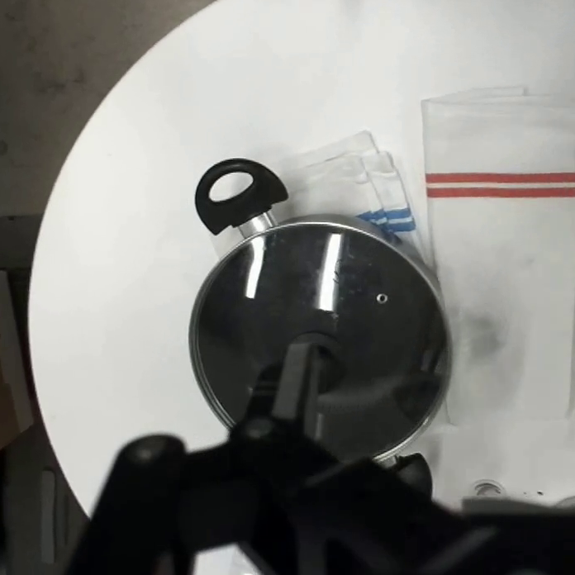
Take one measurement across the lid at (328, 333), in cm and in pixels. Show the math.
Real size ≈ 24.1 cm
Edges: (198, 295), (447, 368)
Size in the image = sqrt((447 - 198)^2 + (368 - 295)^2) = 259 px
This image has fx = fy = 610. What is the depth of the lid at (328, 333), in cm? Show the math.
Depth = focal length * real size / size in the image = 610 * 24.1 / 259 = 56.8 cm
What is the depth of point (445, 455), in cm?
70.7
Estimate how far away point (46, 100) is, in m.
1.441
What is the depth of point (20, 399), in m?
1.039
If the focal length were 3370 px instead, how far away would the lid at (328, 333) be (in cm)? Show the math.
Depth = focal length * real size / size in the image = 3370 * 24.1 / 259 = 313.6 cm
